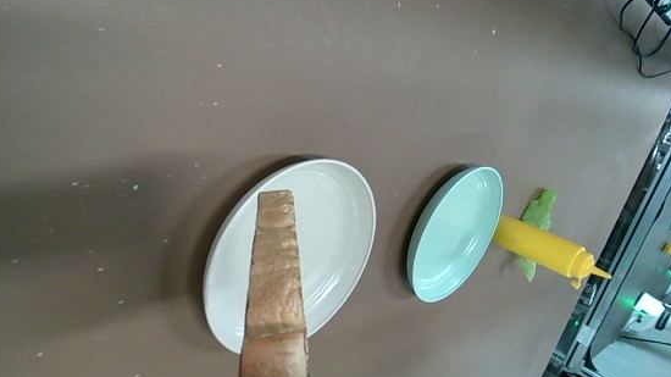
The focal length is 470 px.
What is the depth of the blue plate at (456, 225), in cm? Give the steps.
True span ≈ 19.2 cm
Opposite edges: (421, 298), (486, 168)
Span in the image = √((486 − 421)² + (298 − 168)²) = 145 px
Distance = focal length × true span / span in the image = 470 × 19.2 / 145 = 62.2 cm
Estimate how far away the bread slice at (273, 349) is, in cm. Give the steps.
True span ≈ 1.7 cm
Opposite edges: (243, 349), (306, 349)
Span in the image = 306 − 243 = 63 px
Distance = focal length × true span / span in the image = 470 × 1.7 / 63 = 12.7 cm
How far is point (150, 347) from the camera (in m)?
0.39
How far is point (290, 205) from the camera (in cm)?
20.7
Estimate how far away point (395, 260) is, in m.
0.59
